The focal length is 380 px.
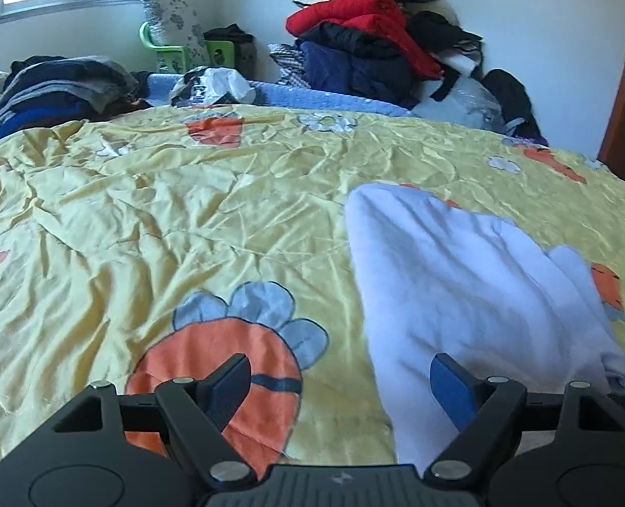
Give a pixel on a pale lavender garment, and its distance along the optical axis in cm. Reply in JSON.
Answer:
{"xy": [466, 287], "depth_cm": 22.3}

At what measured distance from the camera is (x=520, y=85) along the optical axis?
161.2cm

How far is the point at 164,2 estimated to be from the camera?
1591 millimetres

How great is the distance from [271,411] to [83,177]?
1.087 ft

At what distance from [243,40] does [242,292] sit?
247.2cm

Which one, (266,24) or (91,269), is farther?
(266,24)

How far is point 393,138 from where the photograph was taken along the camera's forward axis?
549 millimetres

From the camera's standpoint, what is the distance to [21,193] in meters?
0.326

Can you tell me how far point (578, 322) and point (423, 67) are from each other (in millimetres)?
1527

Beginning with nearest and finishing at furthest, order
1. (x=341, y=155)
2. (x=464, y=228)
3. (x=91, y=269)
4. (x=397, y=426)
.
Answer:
(x=397, y=426), (x=91, y=269), (x=464, y=228), (x=341, y=155)

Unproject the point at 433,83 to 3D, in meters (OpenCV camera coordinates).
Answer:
(0.520, -0.762, 1.490)

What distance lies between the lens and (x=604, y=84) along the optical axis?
1.394 m

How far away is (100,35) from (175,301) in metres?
2.172

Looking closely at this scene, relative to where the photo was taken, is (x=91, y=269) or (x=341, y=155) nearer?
(x=91, y=269)

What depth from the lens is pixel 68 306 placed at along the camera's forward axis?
21.2cm

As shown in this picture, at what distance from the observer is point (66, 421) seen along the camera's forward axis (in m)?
0.071

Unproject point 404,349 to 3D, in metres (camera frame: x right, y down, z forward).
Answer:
(0.045, 0.047, 0.178)

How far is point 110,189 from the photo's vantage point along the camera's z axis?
0.338 meters
